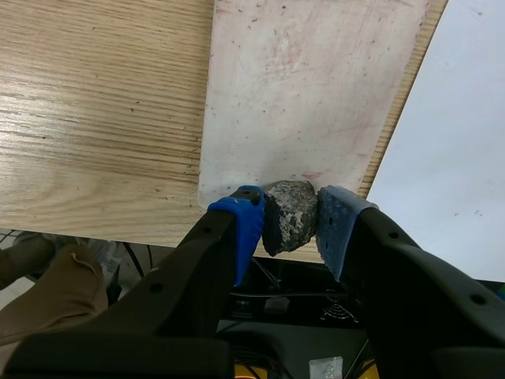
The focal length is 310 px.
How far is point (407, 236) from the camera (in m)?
0.10
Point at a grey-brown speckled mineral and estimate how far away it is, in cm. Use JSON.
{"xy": [290, 212], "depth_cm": 13.7}
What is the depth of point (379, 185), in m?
0.14
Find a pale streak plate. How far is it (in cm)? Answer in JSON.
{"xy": [308, 88], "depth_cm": 10.7}
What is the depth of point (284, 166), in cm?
12.5
